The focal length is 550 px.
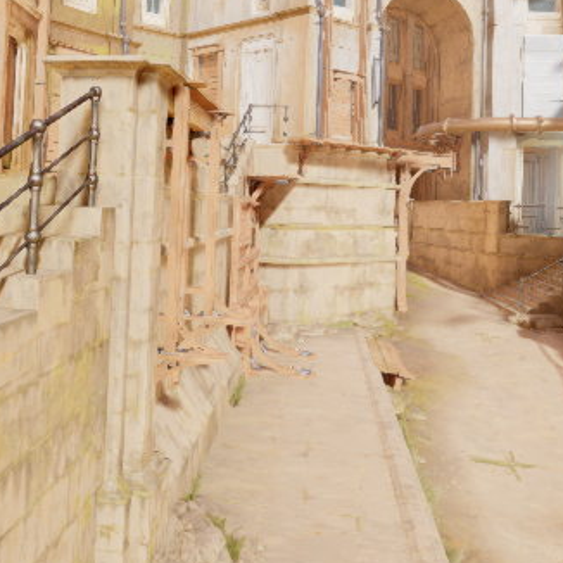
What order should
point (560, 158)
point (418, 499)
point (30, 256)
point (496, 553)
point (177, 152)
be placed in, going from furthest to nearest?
point (560, 158)
point (496, 553)
point (418, 499)
point (177, 152)
point (30, 256)

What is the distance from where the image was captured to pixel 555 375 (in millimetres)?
13489

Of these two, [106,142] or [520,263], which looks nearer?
[106,142]

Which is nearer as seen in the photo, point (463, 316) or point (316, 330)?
point (316, 330)

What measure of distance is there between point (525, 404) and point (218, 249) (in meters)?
7.28

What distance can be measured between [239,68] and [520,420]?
1357 centimetres

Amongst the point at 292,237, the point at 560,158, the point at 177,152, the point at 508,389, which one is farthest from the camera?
the point at 560,158

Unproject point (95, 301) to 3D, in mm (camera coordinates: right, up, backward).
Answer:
(-1457, -133, -4300)

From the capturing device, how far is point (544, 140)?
69.2ft

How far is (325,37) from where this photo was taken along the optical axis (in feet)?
56.4

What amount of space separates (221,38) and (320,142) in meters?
7.53

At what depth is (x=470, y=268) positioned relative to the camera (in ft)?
69.9

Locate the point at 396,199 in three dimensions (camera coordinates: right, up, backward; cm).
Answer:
(365, 275, -1794)

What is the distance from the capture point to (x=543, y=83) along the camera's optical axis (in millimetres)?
20715

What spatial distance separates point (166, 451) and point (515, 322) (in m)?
12.8

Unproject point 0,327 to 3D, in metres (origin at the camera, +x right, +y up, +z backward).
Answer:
(-1.54, -0.24, -2.99)

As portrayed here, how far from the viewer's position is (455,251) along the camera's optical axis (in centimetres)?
2206

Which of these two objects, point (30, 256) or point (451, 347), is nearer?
point (30, 256)

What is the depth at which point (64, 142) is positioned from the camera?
4484mm

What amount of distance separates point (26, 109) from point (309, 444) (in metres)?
10.7

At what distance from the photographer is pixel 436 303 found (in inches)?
739

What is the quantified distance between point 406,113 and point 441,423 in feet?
76.4

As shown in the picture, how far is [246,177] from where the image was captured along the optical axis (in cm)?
1297
